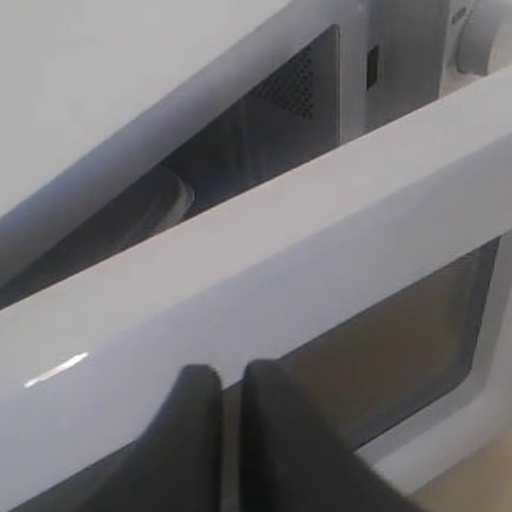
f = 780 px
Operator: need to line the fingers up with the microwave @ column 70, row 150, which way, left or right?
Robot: Left.
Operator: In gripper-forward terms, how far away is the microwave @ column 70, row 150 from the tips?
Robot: Approx. 6.2 inches.
